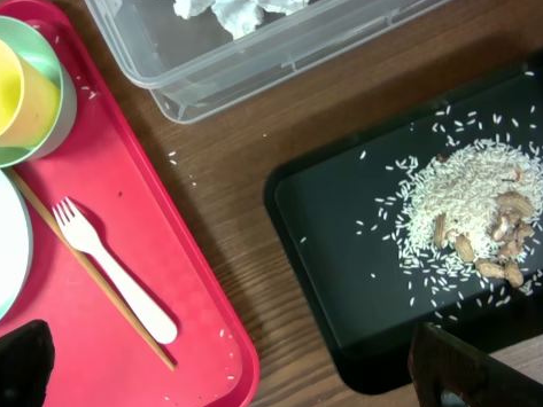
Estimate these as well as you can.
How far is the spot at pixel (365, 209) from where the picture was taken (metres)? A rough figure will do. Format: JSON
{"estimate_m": 0.32}

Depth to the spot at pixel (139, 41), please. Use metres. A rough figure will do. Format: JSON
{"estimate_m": 0.30}

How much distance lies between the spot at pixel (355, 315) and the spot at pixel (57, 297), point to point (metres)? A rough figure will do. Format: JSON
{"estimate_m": 0.26}

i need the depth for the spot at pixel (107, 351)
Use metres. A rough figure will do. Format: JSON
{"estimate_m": 0.32}

